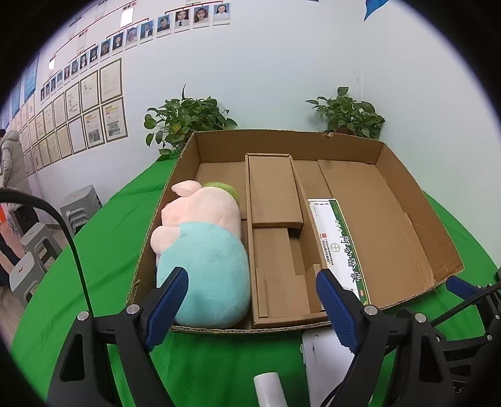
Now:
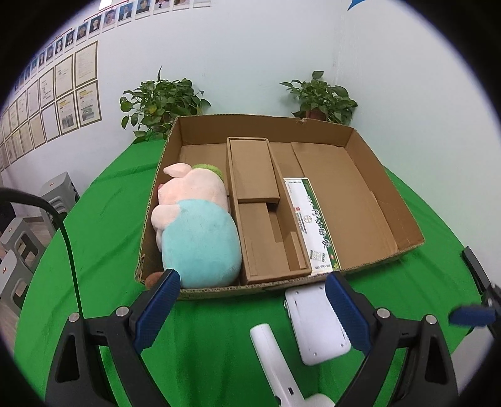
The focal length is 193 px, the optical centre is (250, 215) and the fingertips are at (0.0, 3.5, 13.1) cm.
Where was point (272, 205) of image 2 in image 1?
[295, 231]
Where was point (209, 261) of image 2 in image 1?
[206, 298]
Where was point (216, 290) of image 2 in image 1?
[214, 331]
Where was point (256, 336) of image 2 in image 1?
[260, 386]
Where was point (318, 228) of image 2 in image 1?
[347, 258]
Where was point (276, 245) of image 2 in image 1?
[296, 279]
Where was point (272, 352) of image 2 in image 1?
[275, 403]
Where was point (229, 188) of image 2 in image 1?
[246, 210]
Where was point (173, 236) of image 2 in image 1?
[168, 263]
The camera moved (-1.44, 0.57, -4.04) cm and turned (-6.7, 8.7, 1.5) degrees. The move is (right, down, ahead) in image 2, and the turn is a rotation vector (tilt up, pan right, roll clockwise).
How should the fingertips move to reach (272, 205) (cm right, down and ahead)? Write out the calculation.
In image 1: (295, 231)
Lens distortion: small
Corrected for the turn = (295, 231) rotated by (6.7, -8.7, -1.5) degrees = (265, 207)
Disparity in x = 265 - 272 = -7 px, too small to triangulate
Depth ≈ 31.0 cm
Right of the camera = (x - centre x) × depth / focal length = (272 - 250) × 31.0 / 193 = 3.5 cm
Down from the camera = (y - centre y) × depth / focal length = (205 - 215) × 31.0 / 193 = -1.6 cm
From the fingertips = (right, down, depth) - fingertips = (3.5, -1.6, 31.0) - (0.0, 3.5, 13.1) = (3.5, -5.1, 17.9) cm
Between the fingers? no
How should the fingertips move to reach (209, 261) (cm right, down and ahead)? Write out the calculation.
In image 1: (206, 298)
Lens distortion: small
Corrected for the turn = (206, 298) rotated by (6.7, -8.7, -1.5) degrees = (178, 277)
Disparity in x = 178 - 209 = -31 px
Pixels from centre = 178 - 250 = -72 px
Depth = (focal length × move right - pixels from centre × move ahead) / disparity = (193 × (-1.44) - (-72) × (-4.04)) / (-31) = (-277.92 - 290.88) / (-31) = -568.8 / (-31) = 18.3 cm
Right of the camera ≈ -4.1 cm
Down from the camera ≈ 4.6 cm
From the fingertips = (right, down, depth) - fingertips = (-4.1, 4.6, 18.3) - (0.0, 3.5, 13.1) = (-4.1, 1.1, 5.2) cm
Between the fingers? no
